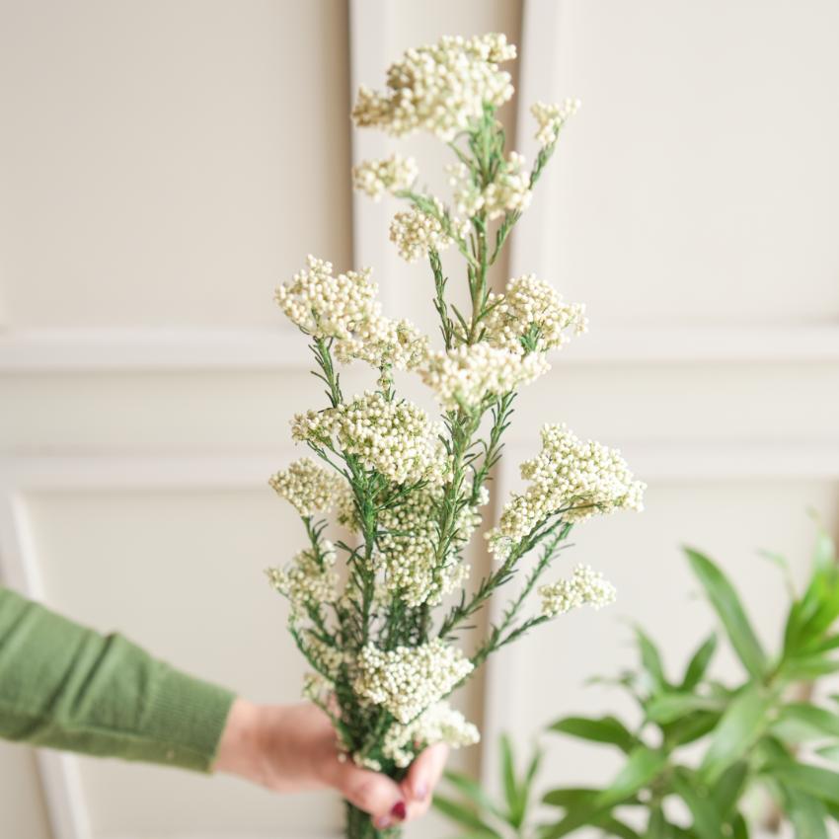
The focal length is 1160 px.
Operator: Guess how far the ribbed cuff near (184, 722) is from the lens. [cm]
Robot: Approximately 102.6 centimeters
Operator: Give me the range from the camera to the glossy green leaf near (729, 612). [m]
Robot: Approximately 1.174 meters
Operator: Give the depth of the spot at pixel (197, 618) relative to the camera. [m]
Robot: Approximately 1.338 meters
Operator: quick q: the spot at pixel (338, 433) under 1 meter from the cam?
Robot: Yep
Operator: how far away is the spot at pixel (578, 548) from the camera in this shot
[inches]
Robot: Approximately 51.2 inches
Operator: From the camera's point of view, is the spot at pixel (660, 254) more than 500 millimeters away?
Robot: Yep
